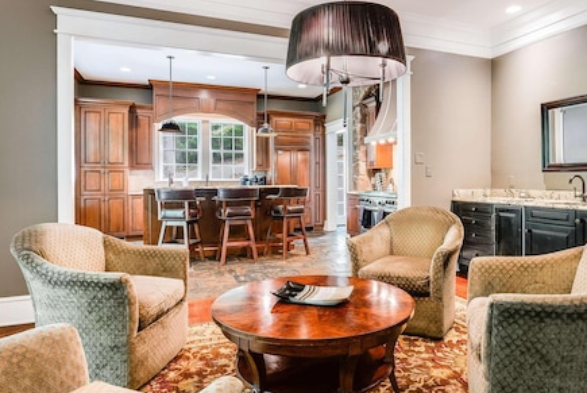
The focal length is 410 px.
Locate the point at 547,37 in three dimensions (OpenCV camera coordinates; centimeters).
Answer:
(267, -167, 404)

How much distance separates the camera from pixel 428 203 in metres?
4.56

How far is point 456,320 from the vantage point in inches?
123

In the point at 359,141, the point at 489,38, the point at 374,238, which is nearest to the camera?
the point at 374,238

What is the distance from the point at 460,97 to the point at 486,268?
317 cm

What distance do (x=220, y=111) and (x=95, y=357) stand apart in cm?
643

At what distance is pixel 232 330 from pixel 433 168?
11.3 feet

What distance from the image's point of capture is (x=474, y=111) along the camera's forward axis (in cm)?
473

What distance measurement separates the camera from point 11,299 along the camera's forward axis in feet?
11.3

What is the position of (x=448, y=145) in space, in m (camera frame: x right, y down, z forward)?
(1.82, -0.60, 4.63)

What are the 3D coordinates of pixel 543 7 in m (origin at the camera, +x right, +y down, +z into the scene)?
(2.58, -1.95, 3.96)

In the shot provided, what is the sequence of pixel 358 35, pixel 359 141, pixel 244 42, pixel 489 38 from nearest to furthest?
pixel 358 35 → pixel 244 42 → pixel 489 38 → pixel 359 141

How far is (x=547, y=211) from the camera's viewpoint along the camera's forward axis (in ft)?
11.5

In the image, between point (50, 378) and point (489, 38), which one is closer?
point (50, 378)

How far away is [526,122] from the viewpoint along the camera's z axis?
432 centimetres

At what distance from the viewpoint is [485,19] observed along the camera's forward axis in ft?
14.3

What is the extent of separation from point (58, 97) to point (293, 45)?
2269mm

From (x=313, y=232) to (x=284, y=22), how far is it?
5025mm

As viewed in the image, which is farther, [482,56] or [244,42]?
[482,56]

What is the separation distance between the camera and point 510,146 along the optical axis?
455 centimetres

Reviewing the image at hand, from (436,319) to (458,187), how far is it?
2.39 meters

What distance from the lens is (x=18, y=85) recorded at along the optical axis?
3.39 meters

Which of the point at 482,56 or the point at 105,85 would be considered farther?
the point at 105,85
